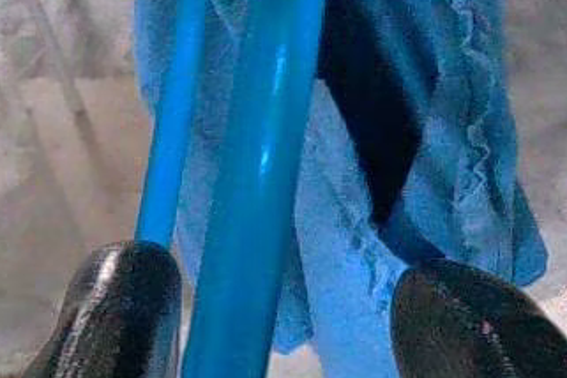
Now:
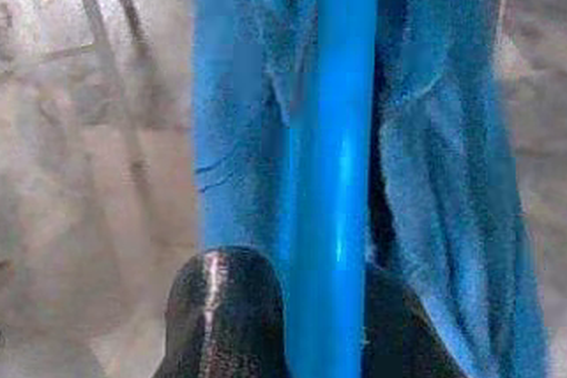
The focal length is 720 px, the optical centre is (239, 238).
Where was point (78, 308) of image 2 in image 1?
[36, 264]
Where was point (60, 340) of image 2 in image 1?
[22, 298]
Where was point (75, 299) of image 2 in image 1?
[31, 256]
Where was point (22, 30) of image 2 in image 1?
out of view
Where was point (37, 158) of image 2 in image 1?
out of view
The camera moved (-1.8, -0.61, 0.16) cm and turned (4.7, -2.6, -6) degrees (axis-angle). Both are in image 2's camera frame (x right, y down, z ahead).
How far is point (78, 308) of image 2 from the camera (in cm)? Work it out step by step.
Same point in image 1: (36, 264)
Lens distortion: small
With the camera's turn undone = (36, 264) rotated by (-4.7, 2.6, 6) degrees = (65, 303)
Shift in x = 65 - 78 = -13 px
Pixels from centre = 65 - 239 = -174 px
Depth = (focal length * move right - pixels from centre * move ahead) / shift = (720 * (-1.8) - (-174) * 0.16) / (-13) = (-1296 - (-27.84)) / (-13) = -1268.16 / (-13) = 97.6 cm
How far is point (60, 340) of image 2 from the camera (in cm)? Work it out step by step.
Same point in image 1: (22, 298)
Lens distortion: small
With the camera's turn undone = (22, 298) rotated by (-4.7, 2.6, 6) degrees = (47, 335)
Shift in x = 47 - 60 = -13 px
Pixels from centre = 47 - 239 = -192 px
Depth = (focal length * move right - pixels from centre * move ahead) / shift = (720 * (-1.8) - (-192) * 0.16) / (-13) = (-1296 - (-30.72)) / (-13) = -1265.28 / (-13) = 97.3 cm
